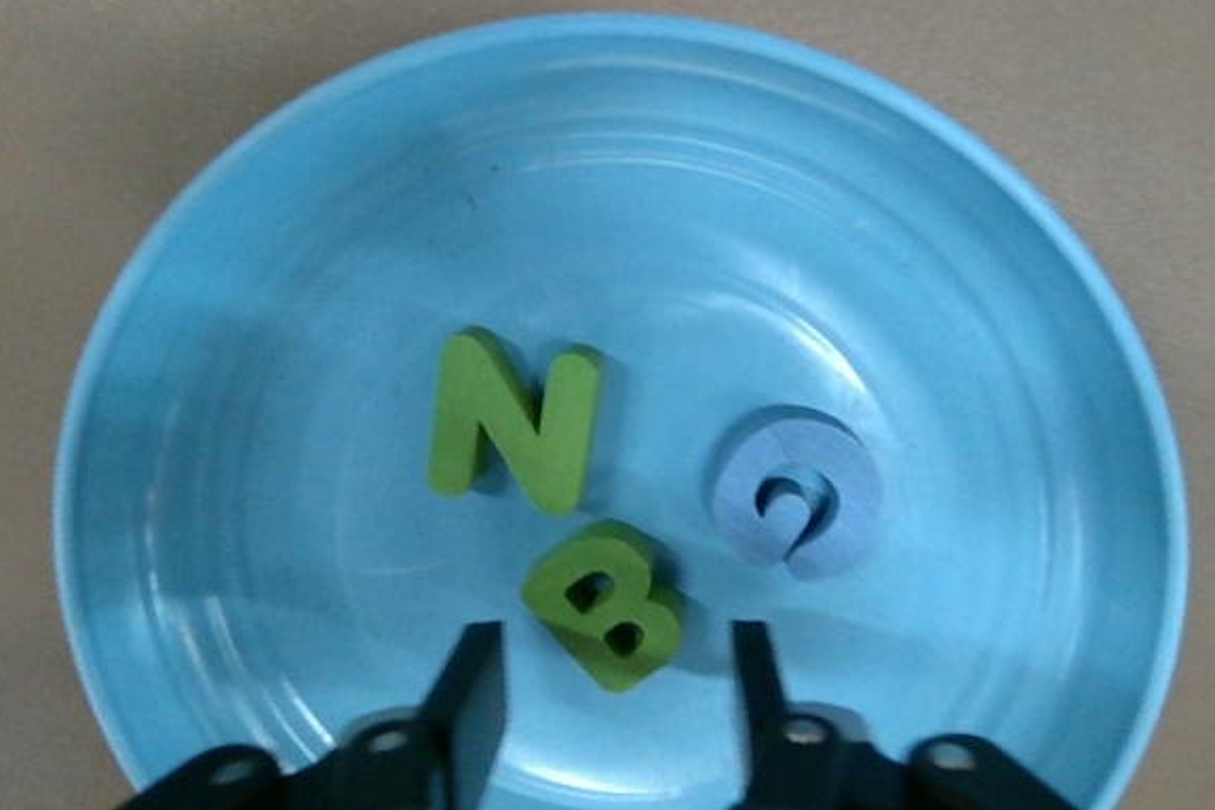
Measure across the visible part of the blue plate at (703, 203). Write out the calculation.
Real size ≈ 18.6 cm
Edge pixels: (64, 440), (1173, 440)
Size in pixels = 1173 − 64 = 1109 px
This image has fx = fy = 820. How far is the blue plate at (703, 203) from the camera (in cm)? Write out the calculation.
Depth = focal length × real size / size in pixels = 820 × 18.6 / 1109 = 13.8 cm
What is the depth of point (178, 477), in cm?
15.1
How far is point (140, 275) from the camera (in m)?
0.132
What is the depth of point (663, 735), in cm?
17.1
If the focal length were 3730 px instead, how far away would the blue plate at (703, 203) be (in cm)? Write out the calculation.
Depth = focal length × real size / size in pixels = 3730 × 18.6 / 1109 = 62.6 cm
